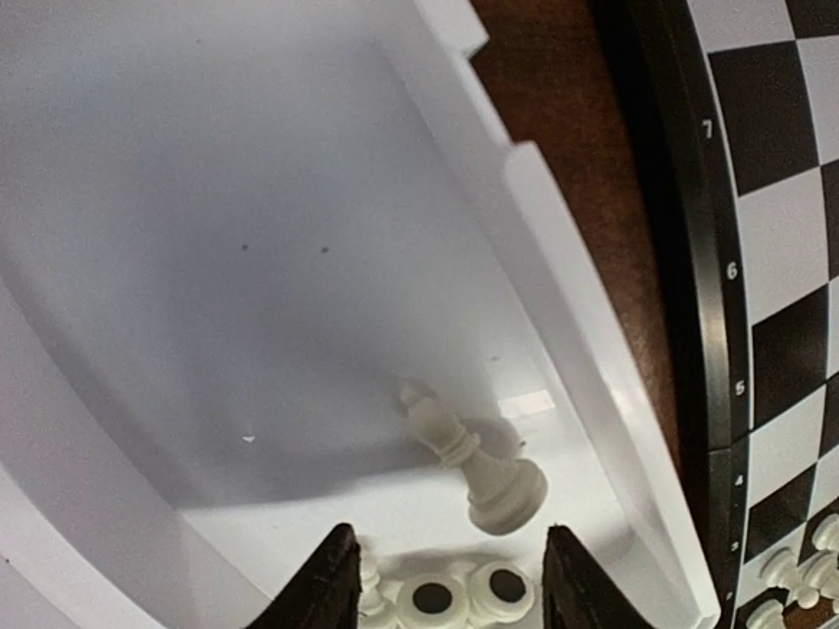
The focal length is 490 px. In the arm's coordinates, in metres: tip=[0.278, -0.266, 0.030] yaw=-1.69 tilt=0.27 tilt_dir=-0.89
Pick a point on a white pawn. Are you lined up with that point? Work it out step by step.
White pawn: at (507, 498)
Going straight down, the gripper lands at: (438, 498)
Error right in the picture ~ 0.012 m
Error up in the picture ~ 0.009 m
Picture right, in the arm's axes = (cos(yaw), sin(yaw)) = (cos(-1.69), sin(-1.69)) = (-0.119, -0.993)
Picture up, in the arm's axes = (-sin(yaw), cos(yaw)) = (0.993, -0.119)
Move = error right * picture right + error up * picture up = 0.012 * (-0.119, -0.993) + 0.009 * (0.993, -0.119) = (0.008, -0.013) m
Goal = tip + move = (0.278, -0.266) + (0.008, -0.013) = (0.286, -0.279) m
Length of the move = sqrt(0.008**2 + (-0.013)**2) = 0.015 m
Lined up (within 0.02 m)? 0.015 < 0.02, so yes
